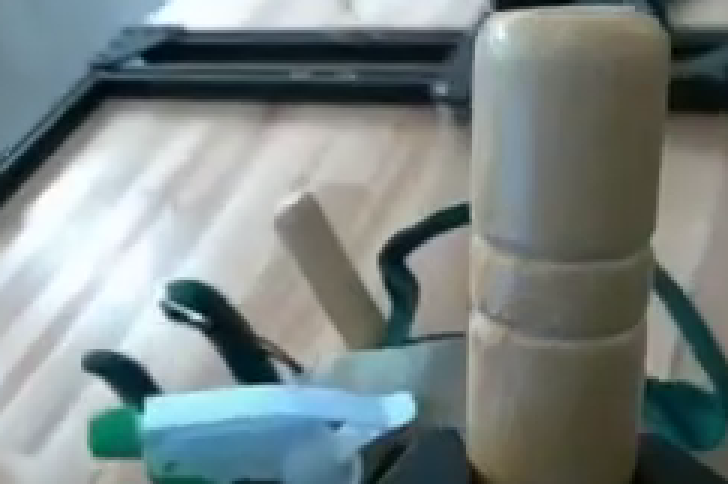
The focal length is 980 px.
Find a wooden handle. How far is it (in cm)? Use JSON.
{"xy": [573, 61], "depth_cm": 8.2}
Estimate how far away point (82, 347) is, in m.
0.586
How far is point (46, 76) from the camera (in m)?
2.796
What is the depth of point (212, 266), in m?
0.622
